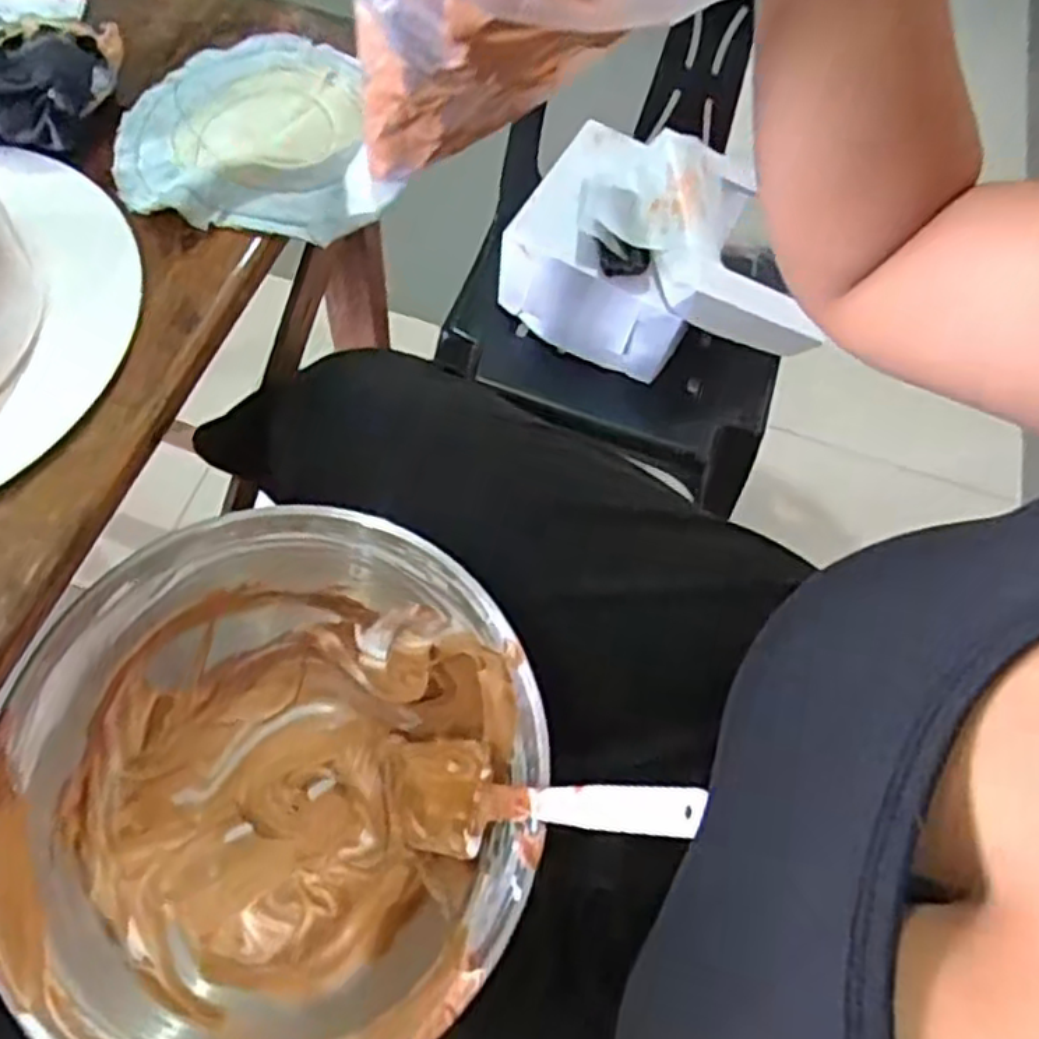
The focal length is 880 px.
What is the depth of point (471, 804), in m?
0.372
